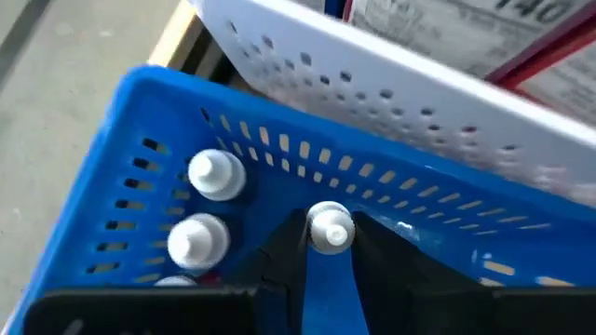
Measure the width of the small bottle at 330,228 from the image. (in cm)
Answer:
The true width of the small bottle at 330,228 is 1.3 centimetres.
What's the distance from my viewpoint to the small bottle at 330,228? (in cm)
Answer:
The small bottle at 330,228 lies at roughly 9.0 centimetres from the camera.
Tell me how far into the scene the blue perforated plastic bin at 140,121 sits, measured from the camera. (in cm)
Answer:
In camera coordinates, the blue perforated plastic bin at 140,121 has a depth of 8.7 centimetres.
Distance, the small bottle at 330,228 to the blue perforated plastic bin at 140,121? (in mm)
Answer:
Measured point to point, the small bottle at 330,228 and the blue perforated plastic bin at 140,121 are 64 millimetres apart.
